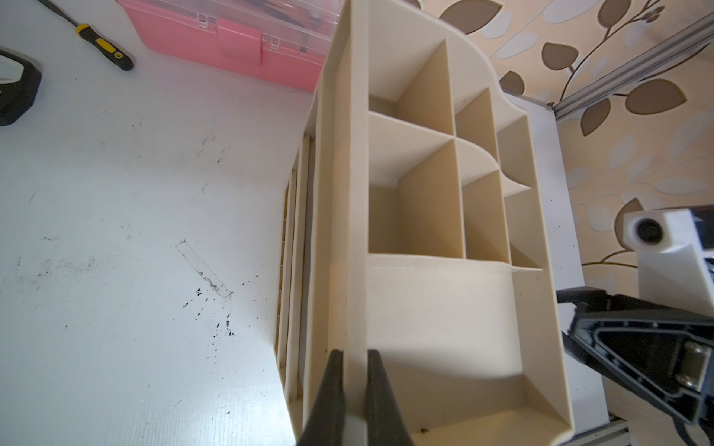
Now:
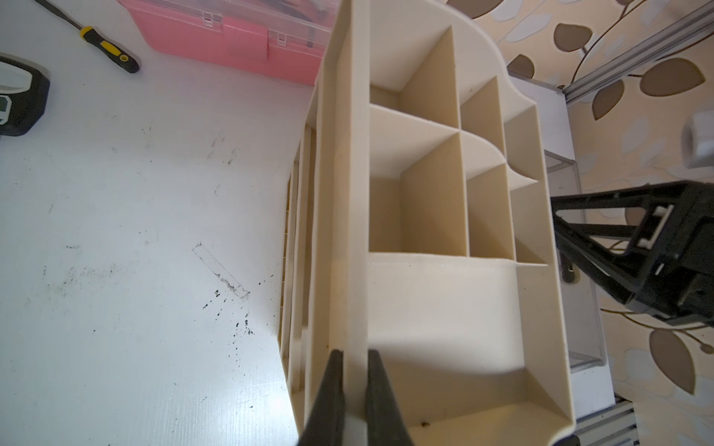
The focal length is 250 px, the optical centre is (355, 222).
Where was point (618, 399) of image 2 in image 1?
[612, 418]
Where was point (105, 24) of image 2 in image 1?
[101, 22]
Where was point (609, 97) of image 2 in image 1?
[596, 115]
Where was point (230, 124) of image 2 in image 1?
[221, 124]
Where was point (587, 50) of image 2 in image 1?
[574, 69]
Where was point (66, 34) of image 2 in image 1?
[62, 30]
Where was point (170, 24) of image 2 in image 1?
[166, 24]
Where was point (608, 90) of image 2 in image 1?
[595, 107]
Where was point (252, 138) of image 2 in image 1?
[243, 139]
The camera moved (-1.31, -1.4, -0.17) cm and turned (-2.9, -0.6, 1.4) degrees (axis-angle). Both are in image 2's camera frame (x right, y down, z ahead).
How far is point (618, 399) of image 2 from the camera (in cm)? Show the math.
In image 1: (612, 418)
Lens distortion: small, but non-square pixels can throw off triangulation
Estimated depth ≈ 57.9 cm
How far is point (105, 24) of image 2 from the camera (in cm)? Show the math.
In image 1: (101, 22)
Lens distortion: small, but non-square pixels can throw off triangulation
Estimated depth ≈ 31.4 cm
